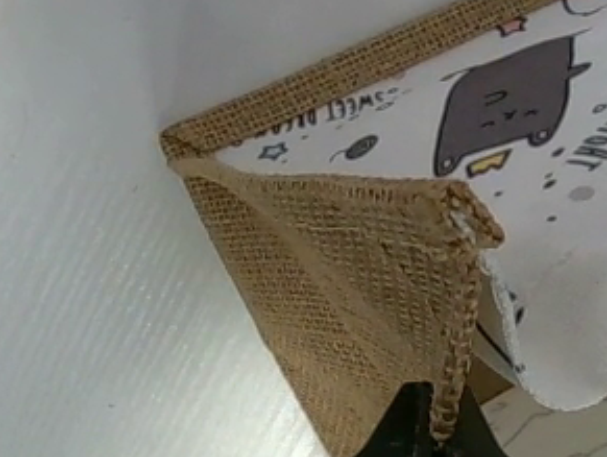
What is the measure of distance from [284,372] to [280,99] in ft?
0.281

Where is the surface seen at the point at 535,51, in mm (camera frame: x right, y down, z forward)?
(60, -46, 210)

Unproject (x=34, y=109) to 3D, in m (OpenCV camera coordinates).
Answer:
(-0.071, -0.031, 0.236)

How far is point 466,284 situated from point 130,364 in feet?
0.560

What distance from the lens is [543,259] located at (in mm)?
132

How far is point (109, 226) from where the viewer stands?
247 millimetres

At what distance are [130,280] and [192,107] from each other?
0.179 ft

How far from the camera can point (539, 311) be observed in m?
0.125

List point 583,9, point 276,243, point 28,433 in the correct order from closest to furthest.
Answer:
point 276,243
point 583,9
point 28,433

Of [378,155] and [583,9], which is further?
[583,9]

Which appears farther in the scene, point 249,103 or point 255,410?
point 255,410

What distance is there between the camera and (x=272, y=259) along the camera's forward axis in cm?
20.3

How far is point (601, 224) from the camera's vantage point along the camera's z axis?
13.3cm

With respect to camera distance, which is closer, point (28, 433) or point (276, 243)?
point (276, 243)

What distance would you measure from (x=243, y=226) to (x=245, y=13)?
0.064 m

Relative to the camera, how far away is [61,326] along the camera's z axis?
9.89 inches

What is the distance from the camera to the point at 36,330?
0.250 meters

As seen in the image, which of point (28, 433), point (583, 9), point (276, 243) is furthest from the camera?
point (28, 433)

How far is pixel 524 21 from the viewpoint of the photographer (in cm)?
24.1

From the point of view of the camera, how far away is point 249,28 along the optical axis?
240mm

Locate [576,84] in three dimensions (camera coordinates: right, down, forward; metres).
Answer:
(0.062, -0.033, 0.181)

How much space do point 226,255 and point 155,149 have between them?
3.6cm

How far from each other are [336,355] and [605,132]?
7.9 centimetres
